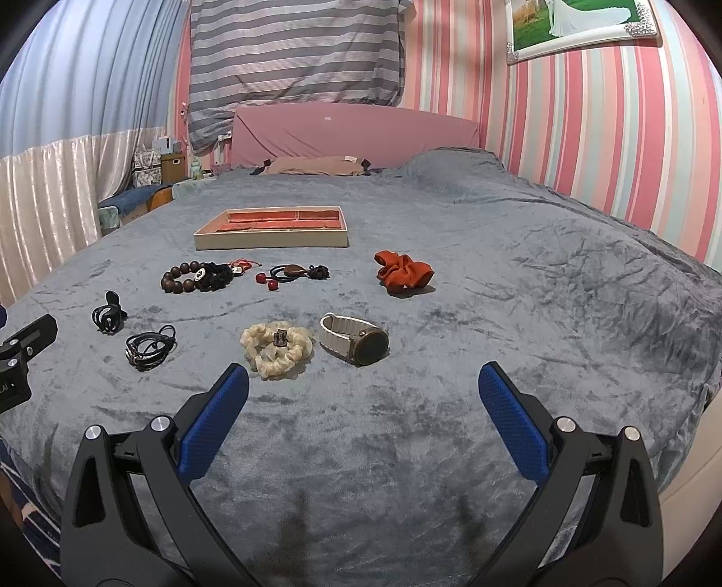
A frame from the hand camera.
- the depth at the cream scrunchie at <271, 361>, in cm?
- Close to 25.3 cm.
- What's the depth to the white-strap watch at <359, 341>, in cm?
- The depth is 27.9 cm.
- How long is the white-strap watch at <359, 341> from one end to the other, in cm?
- Maybe 8.1 cm.
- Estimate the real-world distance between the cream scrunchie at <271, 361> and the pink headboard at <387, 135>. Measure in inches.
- It comes to 82.6 in.
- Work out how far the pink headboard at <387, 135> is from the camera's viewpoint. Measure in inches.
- Looks like 75.7 in.
